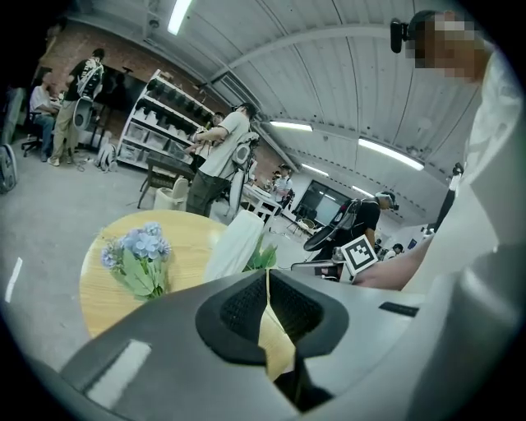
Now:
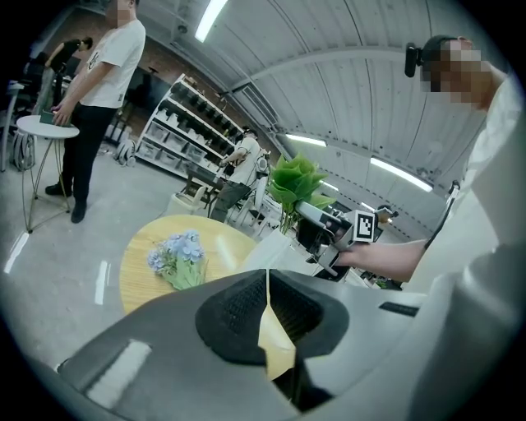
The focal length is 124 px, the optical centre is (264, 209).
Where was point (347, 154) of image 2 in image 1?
[334, 138]
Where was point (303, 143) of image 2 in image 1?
[288, 129]
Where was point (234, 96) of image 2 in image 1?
[213, 87]
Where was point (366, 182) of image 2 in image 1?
[355, 165]
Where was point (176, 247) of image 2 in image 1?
[127, 242]
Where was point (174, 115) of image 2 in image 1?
[152, 113]
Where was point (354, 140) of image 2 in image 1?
[340, 122]
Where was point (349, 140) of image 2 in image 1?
[335, 122]
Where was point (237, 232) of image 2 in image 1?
[219, 223]
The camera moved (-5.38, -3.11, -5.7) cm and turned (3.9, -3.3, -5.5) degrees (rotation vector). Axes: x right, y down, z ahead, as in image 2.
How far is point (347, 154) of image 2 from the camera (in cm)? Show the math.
In image 1: (334, 138)
Lens distortion: too large to triangulate
Estimated depth ≈ 268.9 cm
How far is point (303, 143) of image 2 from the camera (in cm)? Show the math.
In image 1: (288, 129)
Lens distortion: too large to triangulate
Estimated depth ≈ 363.3 cm
